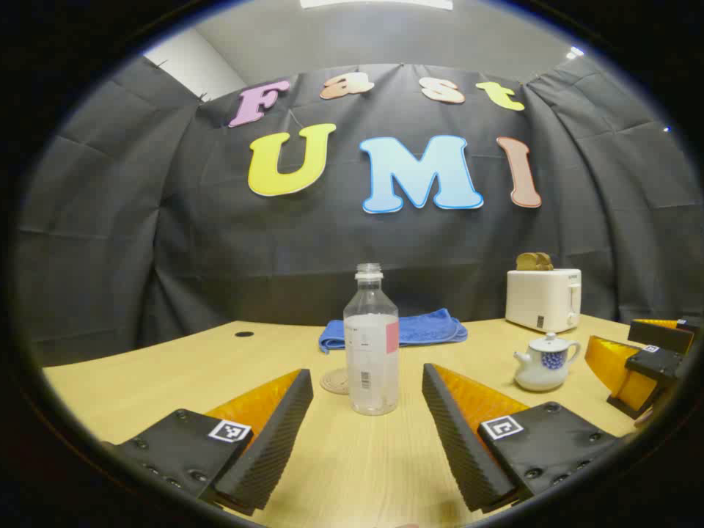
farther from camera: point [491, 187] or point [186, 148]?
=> point [186, 148]
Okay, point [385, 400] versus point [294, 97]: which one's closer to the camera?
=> I'd say point [385, 400].
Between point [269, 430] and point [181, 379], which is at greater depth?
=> Probably point [181, 379].
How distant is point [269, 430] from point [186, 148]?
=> ~134.5 centimetres
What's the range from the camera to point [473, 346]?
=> The camera is 45.6 centimetres from point [473, 346].
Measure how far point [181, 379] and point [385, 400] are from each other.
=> Approximately 37.4 centimetres.
